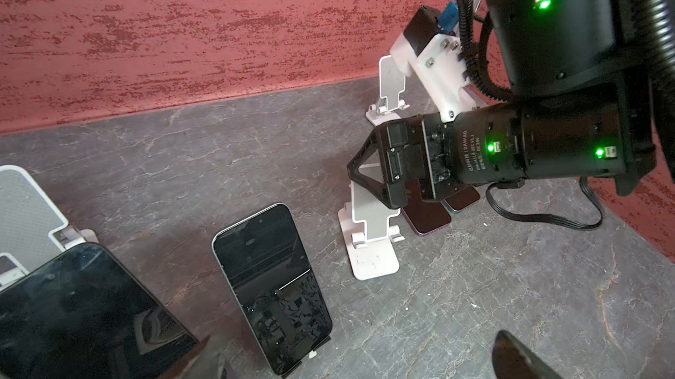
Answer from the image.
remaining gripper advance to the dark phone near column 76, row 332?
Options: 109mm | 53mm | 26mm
53mm
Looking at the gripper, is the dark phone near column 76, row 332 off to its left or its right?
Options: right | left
left
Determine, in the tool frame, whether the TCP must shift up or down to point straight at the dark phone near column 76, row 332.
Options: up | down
down
